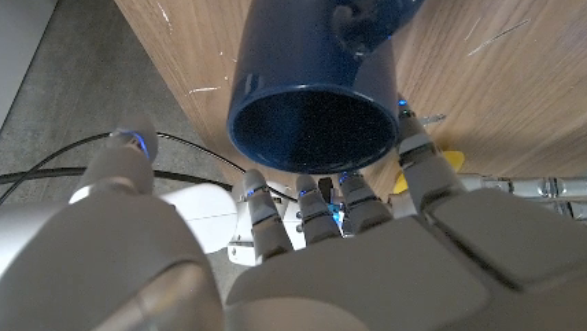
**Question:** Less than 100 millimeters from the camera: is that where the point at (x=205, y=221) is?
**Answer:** no

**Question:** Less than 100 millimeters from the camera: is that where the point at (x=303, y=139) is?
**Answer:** no

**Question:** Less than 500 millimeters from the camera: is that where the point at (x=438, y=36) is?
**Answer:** yes

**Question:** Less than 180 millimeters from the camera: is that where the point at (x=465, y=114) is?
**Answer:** no

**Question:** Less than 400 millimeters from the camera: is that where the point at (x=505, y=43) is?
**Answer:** yes

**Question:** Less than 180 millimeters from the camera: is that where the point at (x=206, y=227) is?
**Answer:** no

